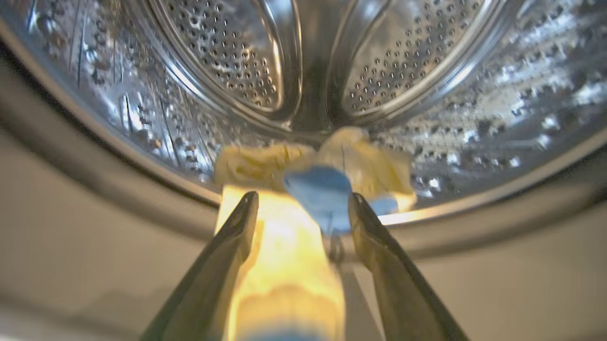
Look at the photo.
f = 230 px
### Please report the distance between the lens and the cream-and-blue garment at 327,189. In metres, please. Tell me briefly.
Maybe 0.141 m.

### What is the depth value of point 300,244 in metres? Tell me briefly.
Roughly 0.109 m.

### So how far away from us is point 103,33 in this picture in metres? Answer in a sentence.
The depth is 0.216 m.

### What depth would a depth sensor at the camera report for point 464,271 in metres? Tell me briefly.
About 0.110 m from the camera.

### Could you figure out which of point 87,125 and point 450,231 is farther away? Answer in a sentence.
Point 450,231 sits farther back.

### camera to point 513,272 distance pls
In metres, please. Tell me briefly.
Roughly 0.100 m.

### what depth is point 91,196 at
In metres, please. Tell me briefly.
Depth: 0.091 m.

